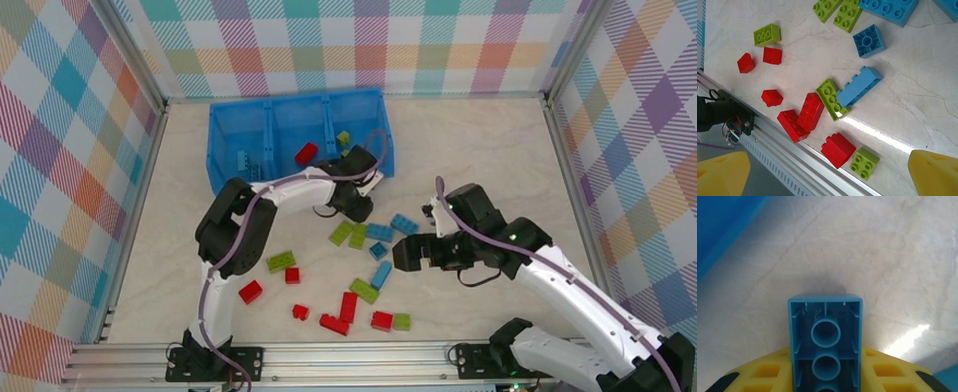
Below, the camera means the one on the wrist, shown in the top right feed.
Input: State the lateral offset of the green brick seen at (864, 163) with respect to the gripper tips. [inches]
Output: 2.1 in to the right, more or less.
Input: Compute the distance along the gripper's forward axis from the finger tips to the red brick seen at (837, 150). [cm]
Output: Approximately 11.2 cm.
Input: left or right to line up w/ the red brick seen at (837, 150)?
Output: I'm going with right.
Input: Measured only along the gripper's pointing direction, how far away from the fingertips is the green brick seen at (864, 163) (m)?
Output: About 0.096 m.
